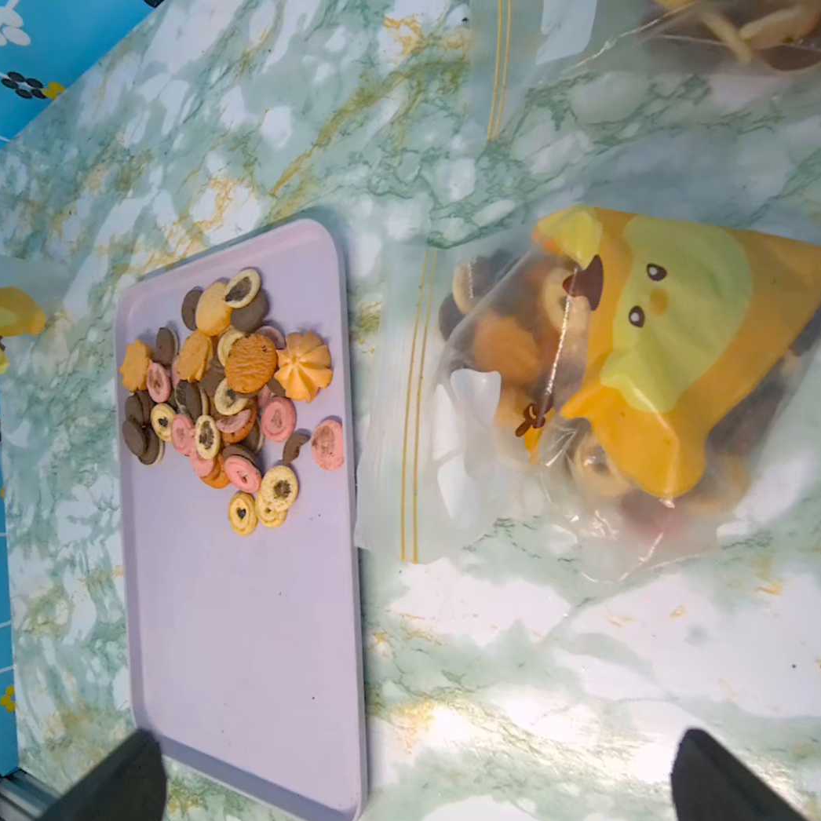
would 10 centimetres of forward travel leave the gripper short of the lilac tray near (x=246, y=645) yes
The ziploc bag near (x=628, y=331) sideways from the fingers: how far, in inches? 3.1 inches right
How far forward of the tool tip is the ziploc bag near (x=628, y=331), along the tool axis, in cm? about 12.8 centimetres
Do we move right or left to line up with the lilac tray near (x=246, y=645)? left
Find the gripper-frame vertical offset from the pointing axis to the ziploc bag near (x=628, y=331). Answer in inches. 1.7 inches up
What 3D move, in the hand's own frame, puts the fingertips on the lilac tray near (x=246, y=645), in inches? 4.8 inches left / 8.0 inches down / 9.1 inches forward
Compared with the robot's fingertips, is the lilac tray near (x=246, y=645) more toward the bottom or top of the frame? top
